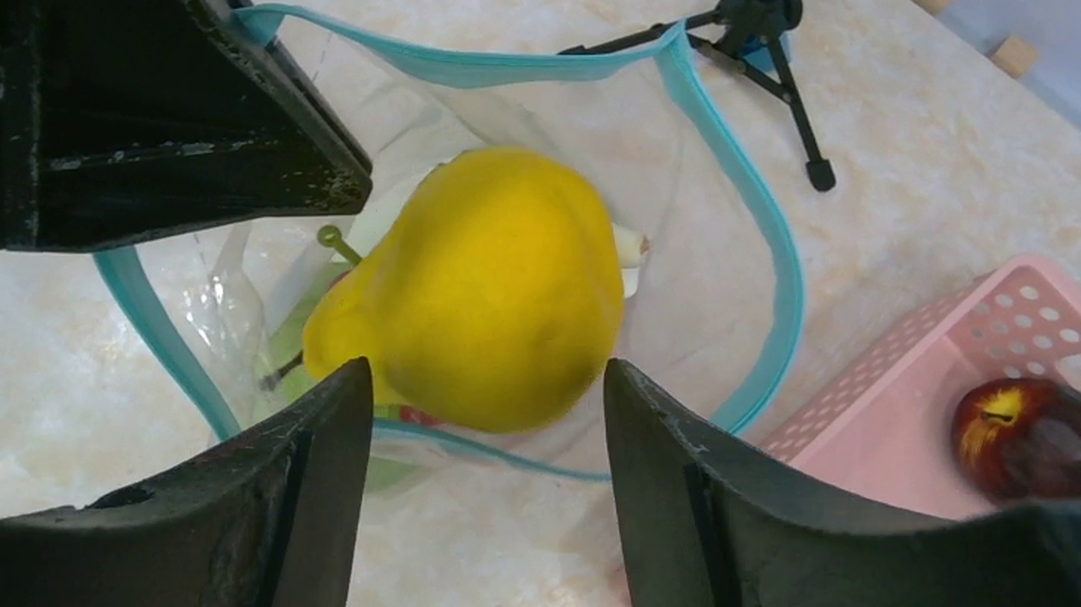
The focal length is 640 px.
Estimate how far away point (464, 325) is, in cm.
13.6
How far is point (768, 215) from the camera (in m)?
0.161
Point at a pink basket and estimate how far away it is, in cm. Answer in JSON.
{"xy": [1016, 324], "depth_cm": 36.0}
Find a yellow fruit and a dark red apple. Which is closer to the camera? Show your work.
Yellow fruit: at (477, 306), depth ≈ 13.5 cm
Dark red apple: at (1037, 447), depth ≈ 32.7 cm
Comparison: 13.5 < 32.7
Closer to the camera: yellow fruit
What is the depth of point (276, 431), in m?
0.099
